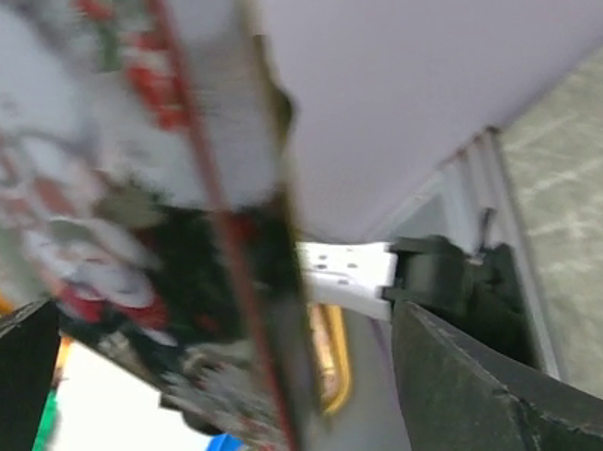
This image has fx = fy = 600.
The z-distance from the camera to the spot at x=11, y=67 is 12.8 centimeters.
The estimated depth of the spot at x=408, y=174 from the camera is 86.4 centimeters.
The camera is separated from the spot at x=456, y=239 by 75.5 centimeters.
The Euclidean distance from the spot at x=97, y=2 to the spot at x=529, y=385 measures 9.5 centimeters.
The distance from the camera to the spot at x=512, y=392 is 8.9 centimeters.
The spot at x=578, y=176 lies at a distance from the spot at x=456, y=239 of about 16.3 centimeters.
The estimated depth of the spot at x=97, y=2 from the camera is 10.1 centimeters.
